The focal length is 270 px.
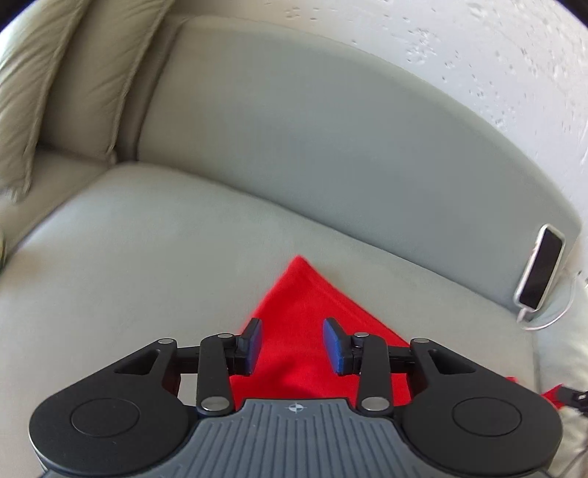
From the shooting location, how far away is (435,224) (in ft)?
1.287

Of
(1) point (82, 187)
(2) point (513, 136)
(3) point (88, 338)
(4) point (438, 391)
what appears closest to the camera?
(4) point (438, 391)

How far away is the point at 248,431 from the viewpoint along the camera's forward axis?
5.0cm

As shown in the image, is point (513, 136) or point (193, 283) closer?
point (193, 283)

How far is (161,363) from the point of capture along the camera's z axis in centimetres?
7.4

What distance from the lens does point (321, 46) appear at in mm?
325

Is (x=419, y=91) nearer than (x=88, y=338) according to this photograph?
No

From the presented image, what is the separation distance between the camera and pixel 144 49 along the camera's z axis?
30.3 cm

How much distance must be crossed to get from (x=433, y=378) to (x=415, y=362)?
0.056 ft

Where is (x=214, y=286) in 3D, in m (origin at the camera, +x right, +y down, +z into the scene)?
(-0.085, 0.031, 0.269)

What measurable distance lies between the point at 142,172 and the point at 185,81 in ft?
0.553

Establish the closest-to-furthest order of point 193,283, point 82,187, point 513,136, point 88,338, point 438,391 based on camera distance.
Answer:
1. point 438,391
2. point 88,338
3. point 193,283
4. point 82,187
5. point 513,136

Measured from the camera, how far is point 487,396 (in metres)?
0.053

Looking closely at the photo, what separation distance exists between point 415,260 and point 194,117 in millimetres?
427

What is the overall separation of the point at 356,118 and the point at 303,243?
0.200m

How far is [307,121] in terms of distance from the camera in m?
0.364

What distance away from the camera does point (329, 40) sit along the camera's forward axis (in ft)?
1.108

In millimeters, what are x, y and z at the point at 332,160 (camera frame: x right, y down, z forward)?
(51, -141, 379)

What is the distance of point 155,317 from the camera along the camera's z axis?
0.224 meters

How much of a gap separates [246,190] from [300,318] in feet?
0.757

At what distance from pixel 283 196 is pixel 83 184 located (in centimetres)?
33.2

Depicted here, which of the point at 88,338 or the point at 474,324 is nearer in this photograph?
the point at 88,338

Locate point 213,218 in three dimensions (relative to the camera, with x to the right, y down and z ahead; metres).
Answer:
(-0.107, -0.048, 0.334)
